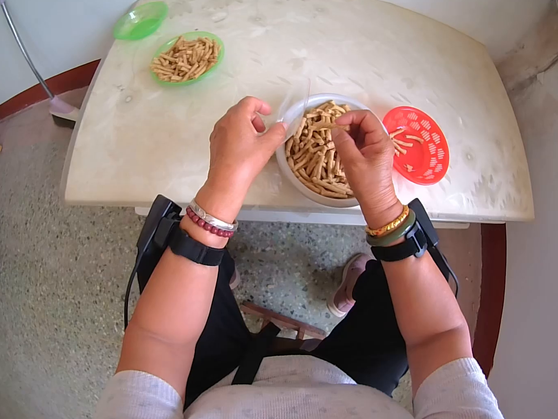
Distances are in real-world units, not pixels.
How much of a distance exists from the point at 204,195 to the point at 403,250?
24.1cm

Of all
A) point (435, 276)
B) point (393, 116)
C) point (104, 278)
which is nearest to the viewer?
point (435, 276)

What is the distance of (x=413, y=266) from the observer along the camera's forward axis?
0.27m

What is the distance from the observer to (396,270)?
0.28 m

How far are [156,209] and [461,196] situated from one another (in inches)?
23.82

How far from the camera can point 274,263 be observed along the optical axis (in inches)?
33.53

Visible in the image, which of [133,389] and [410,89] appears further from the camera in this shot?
[410,89]

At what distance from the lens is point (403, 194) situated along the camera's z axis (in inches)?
18.05

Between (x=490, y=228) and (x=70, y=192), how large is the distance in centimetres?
156.7

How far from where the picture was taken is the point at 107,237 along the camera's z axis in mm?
827

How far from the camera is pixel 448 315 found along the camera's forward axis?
24.7 cm

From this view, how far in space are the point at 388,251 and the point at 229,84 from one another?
0.43 metres

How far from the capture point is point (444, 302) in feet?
0.83

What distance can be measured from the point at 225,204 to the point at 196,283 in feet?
0.31

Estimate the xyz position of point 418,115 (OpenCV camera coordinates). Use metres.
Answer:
(0.296, -0.199, 0.445)

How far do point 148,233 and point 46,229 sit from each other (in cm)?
109.1

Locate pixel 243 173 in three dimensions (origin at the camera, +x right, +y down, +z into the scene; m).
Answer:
(-0.037, -0.037, 0.258)

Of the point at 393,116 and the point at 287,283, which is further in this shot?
the point at 287,283

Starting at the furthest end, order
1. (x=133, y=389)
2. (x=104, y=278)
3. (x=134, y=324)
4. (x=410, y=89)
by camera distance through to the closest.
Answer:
(x=104, y=278) → (x=410, y=89) → (x=134, y=324) → (x=133, y=389)

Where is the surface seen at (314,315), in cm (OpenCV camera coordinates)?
(12.8, 37.6, 83.2)

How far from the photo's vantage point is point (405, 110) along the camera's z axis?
44.6 cm

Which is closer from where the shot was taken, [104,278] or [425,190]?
[425,190]

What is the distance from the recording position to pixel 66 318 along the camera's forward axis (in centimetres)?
75.1
